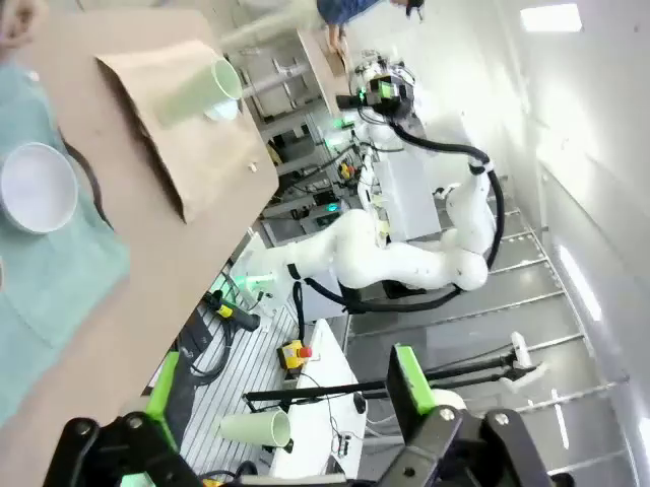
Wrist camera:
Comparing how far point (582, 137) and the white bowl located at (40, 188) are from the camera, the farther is point (582, 137).
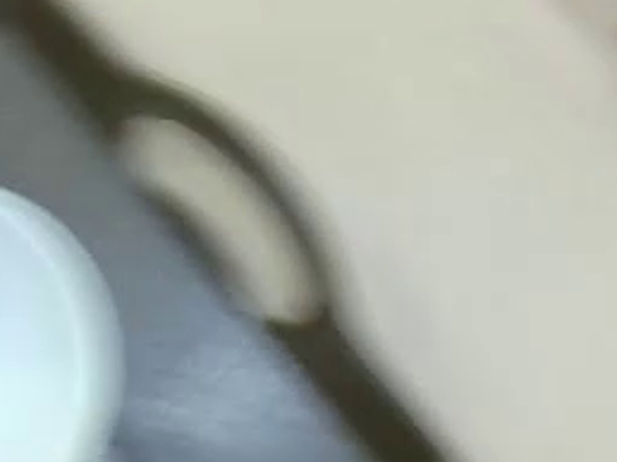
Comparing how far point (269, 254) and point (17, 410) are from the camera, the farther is point (269, 254).
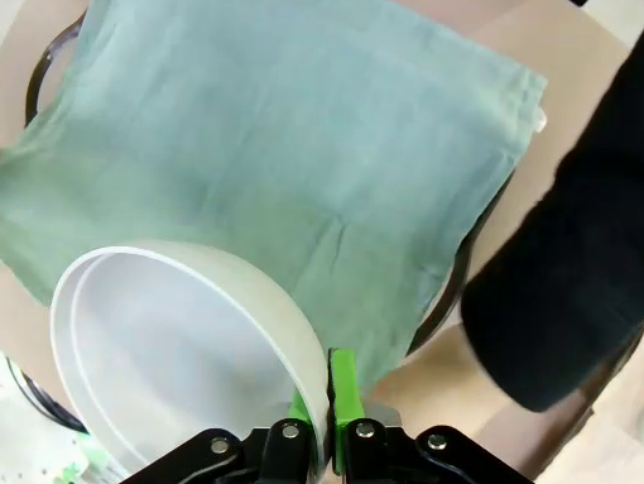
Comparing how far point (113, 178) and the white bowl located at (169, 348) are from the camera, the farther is point (113, 178).
